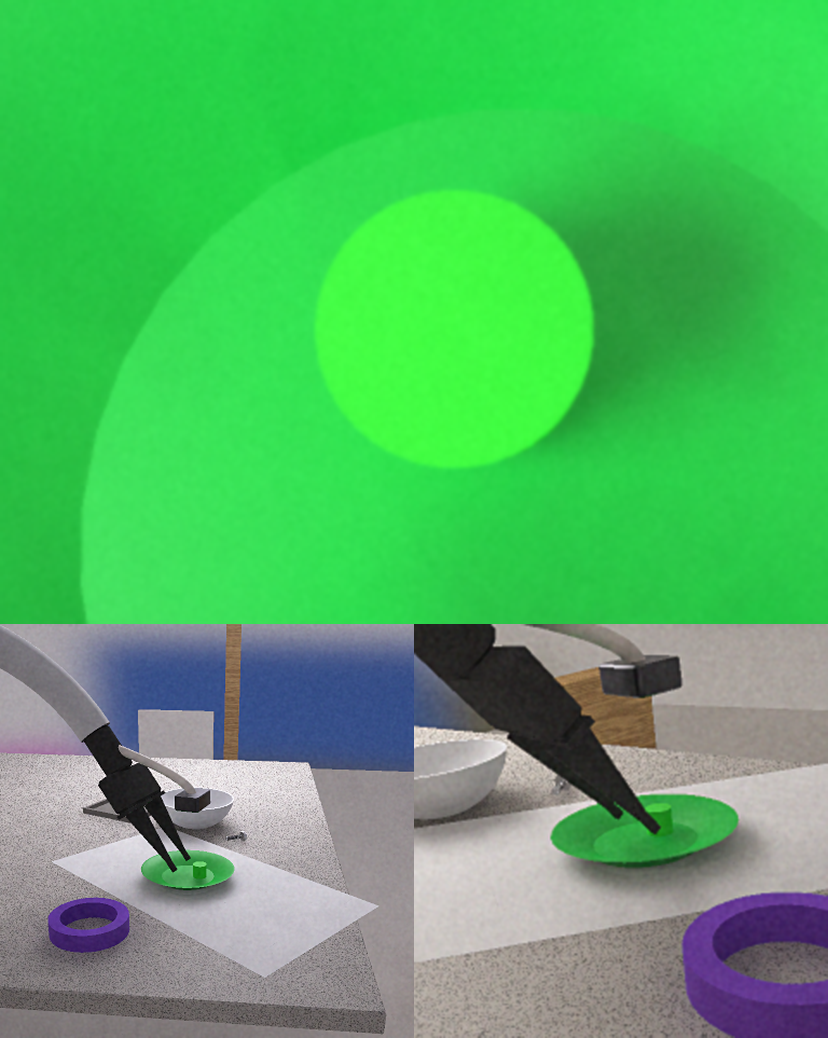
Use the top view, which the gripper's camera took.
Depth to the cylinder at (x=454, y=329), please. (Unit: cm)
about 9.6 cm
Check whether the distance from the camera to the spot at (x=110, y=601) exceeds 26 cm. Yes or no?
no
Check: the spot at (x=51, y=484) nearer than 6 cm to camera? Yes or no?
no
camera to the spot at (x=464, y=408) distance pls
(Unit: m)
about 0.095 m
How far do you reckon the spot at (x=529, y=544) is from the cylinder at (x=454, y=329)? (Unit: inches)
about 1.1 in
